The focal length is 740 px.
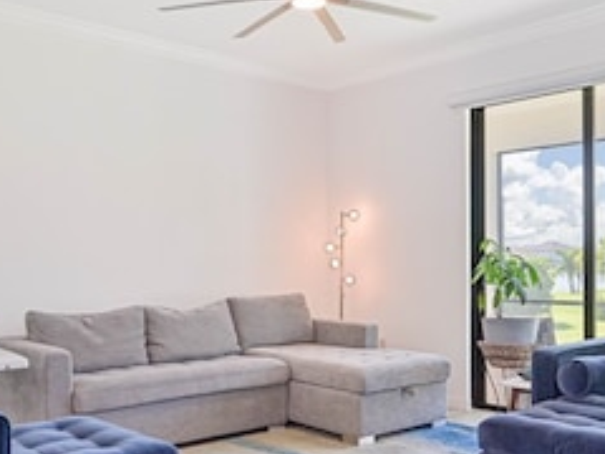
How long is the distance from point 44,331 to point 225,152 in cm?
220

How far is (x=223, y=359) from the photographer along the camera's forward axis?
506cm

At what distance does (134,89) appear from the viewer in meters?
5.46

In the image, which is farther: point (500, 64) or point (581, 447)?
point (500, 64)

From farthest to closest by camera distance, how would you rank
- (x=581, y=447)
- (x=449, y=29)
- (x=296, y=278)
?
(x=296, y=278)
(x=449, y=29)
(x=581, y=447)

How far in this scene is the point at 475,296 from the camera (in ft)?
18.7

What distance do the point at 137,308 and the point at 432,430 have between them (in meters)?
2.16

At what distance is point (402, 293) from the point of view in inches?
241

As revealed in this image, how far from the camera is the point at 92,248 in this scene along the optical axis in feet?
17.0

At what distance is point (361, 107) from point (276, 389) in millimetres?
2766

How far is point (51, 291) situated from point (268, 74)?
262 cm

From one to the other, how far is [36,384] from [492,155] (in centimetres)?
376

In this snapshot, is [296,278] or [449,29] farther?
[296,278]

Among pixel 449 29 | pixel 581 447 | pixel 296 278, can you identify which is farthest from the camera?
pixel 296 278

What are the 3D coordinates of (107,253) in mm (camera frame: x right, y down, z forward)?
(-1413, 205, 5263)

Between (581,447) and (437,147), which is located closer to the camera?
(581,447)

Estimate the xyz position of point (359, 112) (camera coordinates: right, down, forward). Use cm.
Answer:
(49, -98, 655)

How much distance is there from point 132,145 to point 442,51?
2475mm

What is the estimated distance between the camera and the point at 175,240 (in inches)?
223

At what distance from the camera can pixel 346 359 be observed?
488 cm

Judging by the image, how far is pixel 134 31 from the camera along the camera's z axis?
5300 millimetres

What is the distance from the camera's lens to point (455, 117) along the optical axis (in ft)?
19.1

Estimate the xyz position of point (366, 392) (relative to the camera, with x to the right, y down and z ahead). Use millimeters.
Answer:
(394, 1035, 4505)
